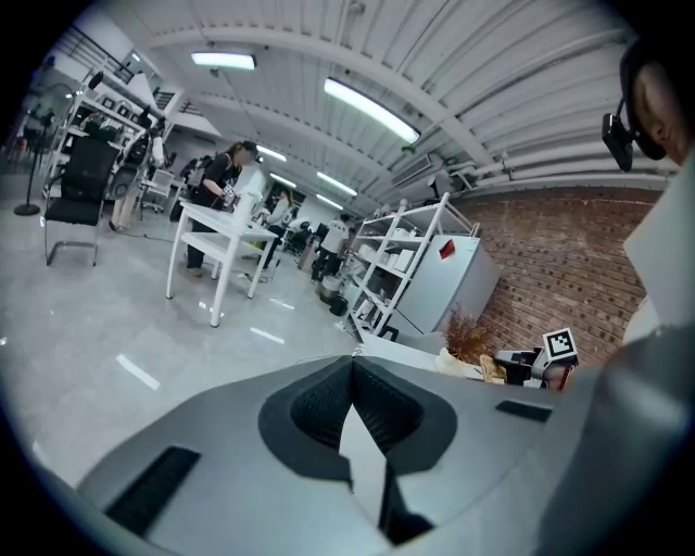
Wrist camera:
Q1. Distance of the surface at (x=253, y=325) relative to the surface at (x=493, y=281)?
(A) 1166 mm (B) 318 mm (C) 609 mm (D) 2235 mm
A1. D

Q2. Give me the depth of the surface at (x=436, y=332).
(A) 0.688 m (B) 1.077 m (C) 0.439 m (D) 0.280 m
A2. B

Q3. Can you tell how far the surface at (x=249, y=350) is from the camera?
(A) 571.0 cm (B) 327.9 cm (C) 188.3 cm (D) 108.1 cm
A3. D

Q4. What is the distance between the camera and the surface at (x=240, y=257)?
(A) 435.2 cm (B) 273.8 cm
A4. B

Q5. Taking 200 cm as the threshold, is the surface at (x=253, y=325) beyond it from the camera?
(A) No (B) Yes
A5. A

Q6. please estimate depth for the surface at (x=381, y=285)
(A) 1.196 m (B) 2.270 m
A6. B

